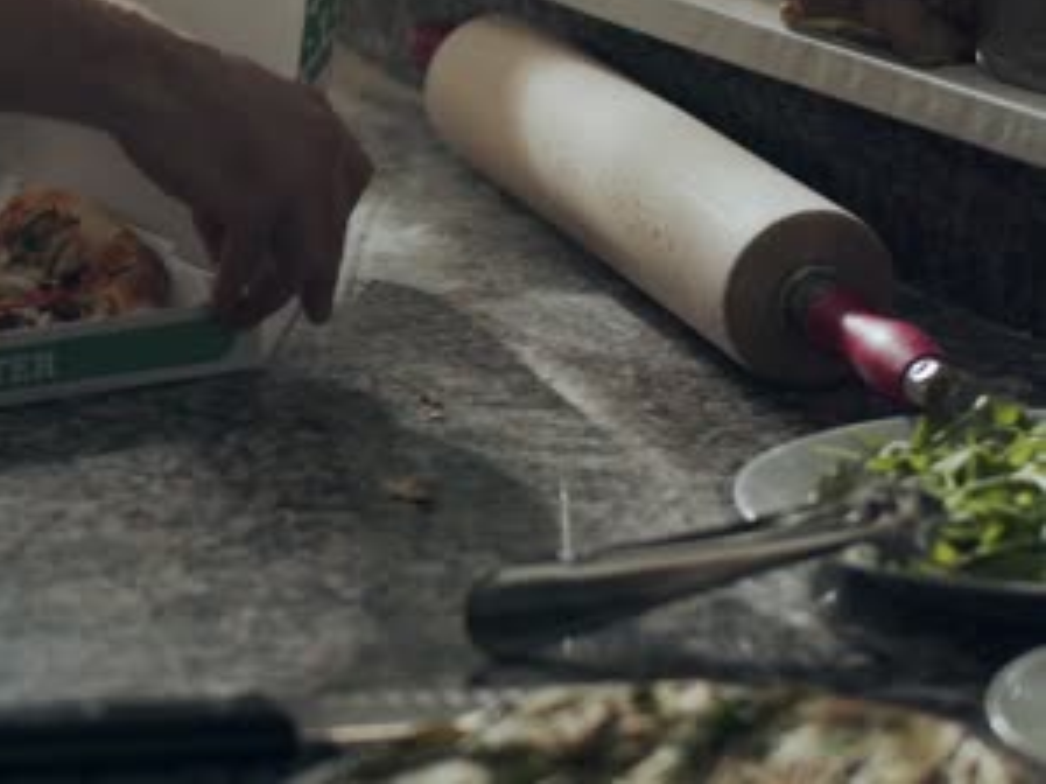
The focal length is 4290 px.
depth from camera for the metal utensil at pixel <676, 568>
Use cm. The metal utensil at pixel <676, 568> sits about 148.1 centimeters away.
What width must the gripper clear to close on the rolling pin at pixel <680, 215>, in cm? Approximately 7.1 centimeters.
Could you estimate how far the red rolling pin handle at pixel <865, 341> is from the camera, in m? It's about 1.722 meters away.
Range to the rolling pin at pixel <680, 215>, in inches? The depth is 72.0 inches.
